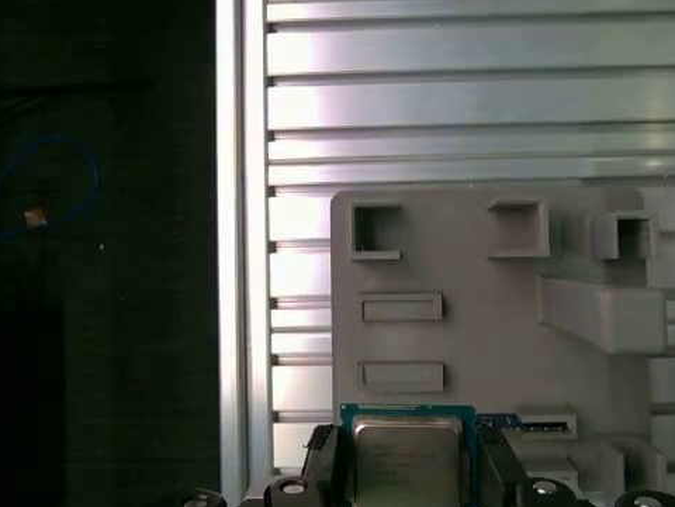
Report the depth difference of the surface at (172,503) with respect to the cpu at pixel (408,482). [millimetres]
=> -40 mm
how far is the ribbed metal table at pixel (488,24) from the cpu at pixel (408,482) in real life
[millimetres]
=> 342 mm
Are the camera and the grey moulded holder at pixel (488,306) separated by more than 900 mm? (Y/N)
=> N
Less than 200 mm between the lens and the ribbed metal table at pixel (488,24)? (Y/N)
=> N
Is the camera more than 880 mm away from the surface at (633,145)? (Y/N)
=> N
